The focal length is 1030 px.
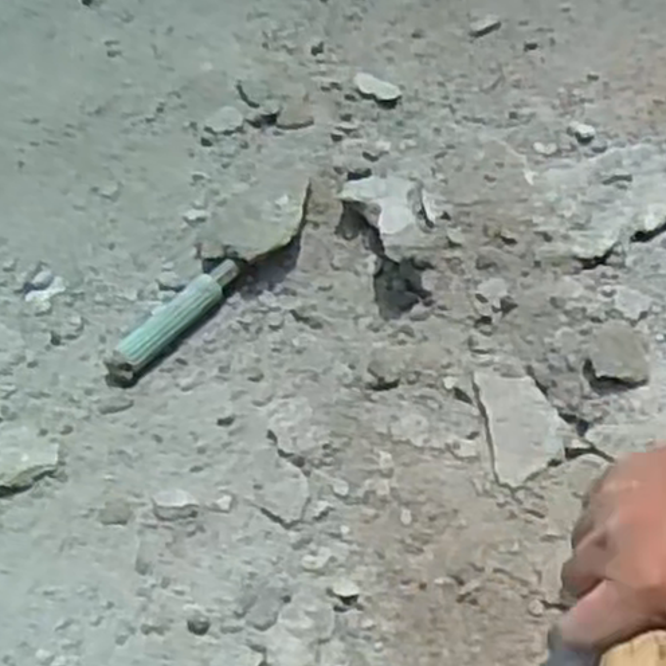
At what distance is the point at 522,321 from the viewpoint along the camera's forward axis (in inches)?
25.84

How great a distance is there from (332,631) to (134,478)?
15.5 centimetres

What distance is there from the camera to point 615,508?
45.4cm

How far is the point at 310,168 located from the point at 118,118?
0.582ft

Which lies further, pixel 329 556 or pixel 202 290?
pixel 202 290

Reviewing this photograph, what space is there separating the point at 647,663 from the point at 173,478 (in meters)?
0.298

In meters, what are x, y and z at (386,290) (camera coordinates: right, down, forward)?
(0.035, -0.028, 0.680)

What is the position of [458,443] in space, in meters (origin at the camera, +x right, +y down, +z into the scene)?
(0.075, 0.066, 0.614)

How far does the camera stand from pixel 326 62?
2.729 ft

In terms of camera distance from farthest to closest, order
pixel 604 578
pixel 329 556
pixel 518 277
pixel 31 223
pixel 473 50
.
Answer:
pixel 473 50, pixel 31 223, pixel 518 277, pixel 329 556, pixel 604 578

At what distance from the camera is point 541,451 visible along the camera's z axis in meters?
0.604

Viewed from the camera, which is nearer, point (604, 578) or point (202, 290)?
point (604, 578)

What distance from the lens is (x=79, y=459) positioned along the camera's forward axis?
24.76 inches

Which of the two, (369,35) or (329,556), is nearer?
(329,556)

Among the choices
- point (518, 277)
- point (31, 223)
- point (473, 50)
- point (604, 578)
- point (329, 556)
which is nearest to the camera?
point (604, 578)

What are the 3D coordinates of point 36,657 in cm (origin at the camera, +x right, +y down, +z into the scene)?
(-15.6, 17.1, 55.2)

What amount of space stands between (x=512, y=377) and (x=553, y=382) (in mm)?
25

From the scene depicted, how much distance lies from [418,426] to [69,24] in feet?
1.643

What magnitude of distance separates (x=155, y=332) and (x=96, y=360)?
0.154ft

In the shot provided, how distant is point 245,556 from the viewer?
1.911 ft

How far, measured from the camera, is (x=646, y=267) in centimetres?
67.0

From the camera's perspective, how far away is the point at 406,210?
683 mm

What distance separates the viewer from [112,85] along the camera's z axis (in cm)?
83.2
